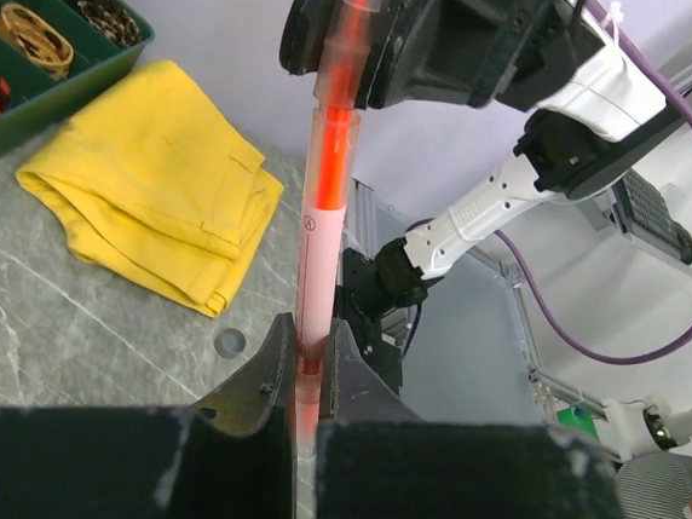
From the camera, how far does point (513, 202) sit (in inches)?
20.29

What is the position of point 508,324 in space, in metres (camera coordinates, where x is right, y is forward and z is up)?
(0.359, 1.047, -0.145)

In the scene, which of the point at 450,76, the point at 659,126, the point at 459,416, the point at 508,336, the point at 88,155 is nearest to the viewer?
the point at 450,76

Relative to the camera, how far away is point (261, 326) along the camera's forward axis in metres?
0.59

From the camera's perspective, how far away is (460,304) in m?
0.95

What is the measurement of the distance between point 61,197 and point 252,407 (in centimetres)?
50.5

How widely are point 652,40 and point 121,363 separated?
33.87 inches

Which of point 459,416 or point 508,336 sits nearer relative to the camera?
point 459,416

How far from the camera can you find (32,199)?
483 millimetres

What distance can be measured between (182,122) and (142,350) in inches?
11.95

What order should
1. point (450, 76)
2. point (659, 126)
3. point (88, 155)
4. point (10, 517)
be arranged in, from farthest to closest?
1. point (88, 155)
2. point (659, 126)
3. point (450, 76)
4. point (10, 517)

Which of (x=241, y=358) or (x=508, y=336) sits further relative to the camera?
(x=508, y=336)

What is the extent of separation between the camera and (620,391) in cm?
143.1

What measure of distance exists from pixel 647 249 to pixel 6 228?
0.87 meters

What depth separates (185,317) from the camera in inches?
20.86

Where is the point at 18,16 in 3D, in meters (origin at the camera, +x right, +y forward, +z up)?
(-0.356, 0.511, 0.265)

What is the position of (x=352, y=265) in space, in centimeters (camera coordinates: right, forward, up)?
(1.0, 75.7, -1.0)

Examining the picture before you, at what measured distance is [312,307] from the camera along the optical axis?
12.2cm

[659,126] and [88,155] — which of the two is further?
[88,155]

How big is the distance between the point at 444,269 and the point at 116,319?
1.275ft

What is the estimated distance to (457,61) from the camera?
0.455ft

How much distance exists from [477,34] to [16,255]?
1.552ft

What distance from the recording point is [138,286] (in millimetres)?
511
